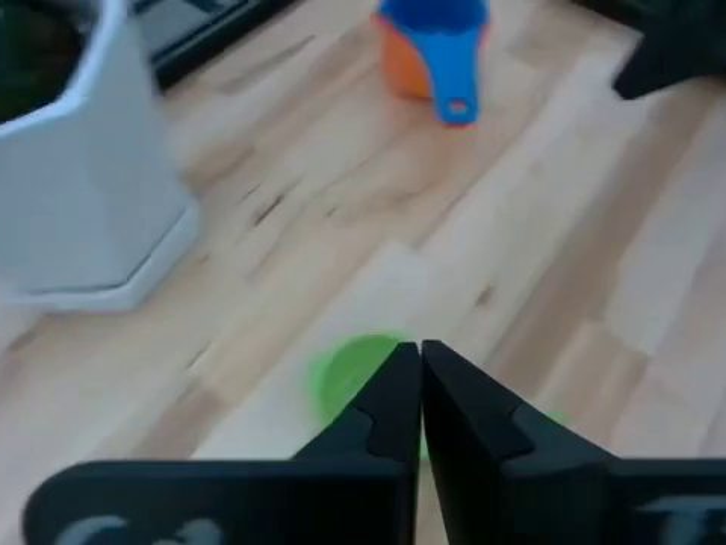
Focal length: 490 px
the spot at pixel 404,62 camera range: 367 millimeters
farther of the spot at pixel 300,309 and the spot at pixel 490,155: The spot at pixel 490,155
depth at the blue cup at pixel 433,43: 337 millimeters
farther-by the spot at pixel 620,297 vs the spot at pixel 88,238: 65 millimeters
